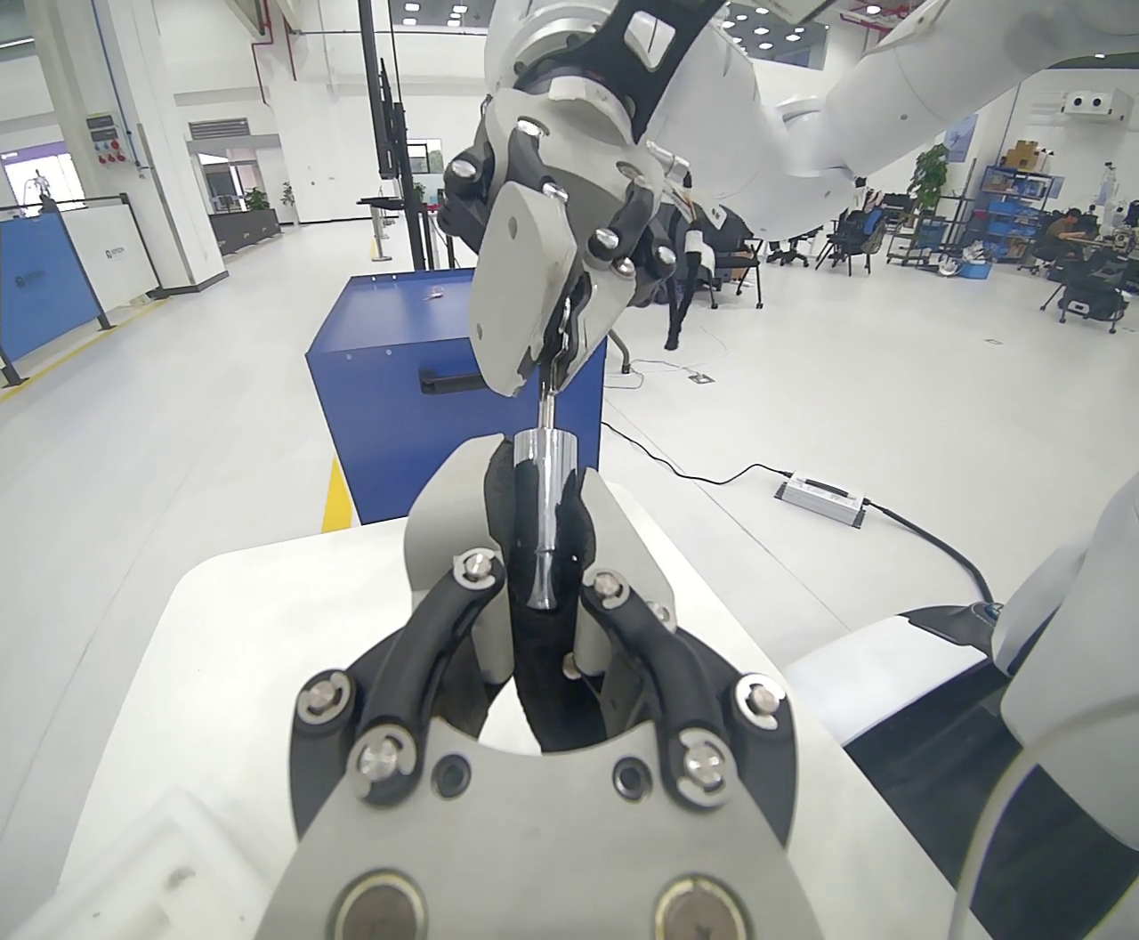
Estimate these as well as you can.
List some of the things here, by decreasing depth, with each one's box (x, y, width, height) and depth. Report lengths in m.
1. black office chair: [816, 207, 69, 70]; 4.988 m
2. green potted plant: [907, 143, 42, 71]; 4.785 m
3. black office chair: [709, 234, 54, 76]; 4.051 m
4. silver power adapter: [775, 473, 90, 55]; 1.482 m
5. blue metal cabinet: [306, 270, 298, 253]; 0.561 m

